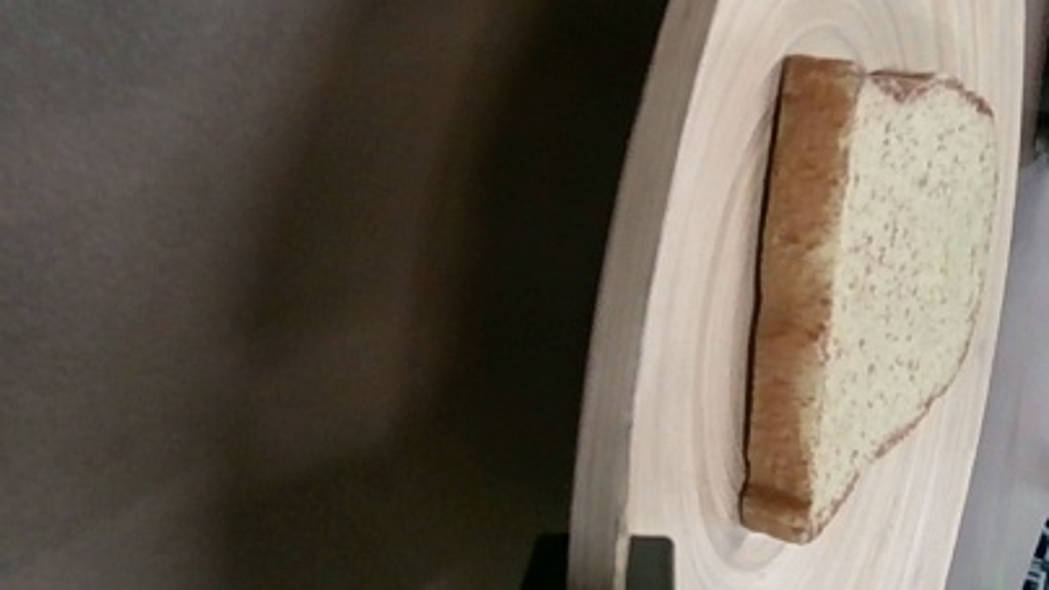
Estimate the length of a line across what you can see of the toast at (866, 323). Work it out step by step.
True size ≈ 10.5 cm
Opposite edges: (846, 501), (895, 72)
Size in the image = √((895 − 846)² + (501 − 72)²) = 432 px
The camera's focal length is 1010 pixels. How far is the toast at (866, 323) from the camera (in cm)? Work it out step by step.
Depth = focal length × true size ÷ size in the image = 1010 × 10.5 ÷ 432 = 24.5 cm
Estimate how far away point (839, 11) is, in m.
0.242
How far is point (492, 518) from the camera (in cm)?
19.1
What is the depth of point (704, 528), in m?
0.219
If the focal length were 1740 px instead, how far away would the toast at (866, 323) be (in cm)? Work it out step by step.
Depth = focal length × true size ÷ size in the image = 1740 × 10.5 ÷ 432 = 42.3 cm
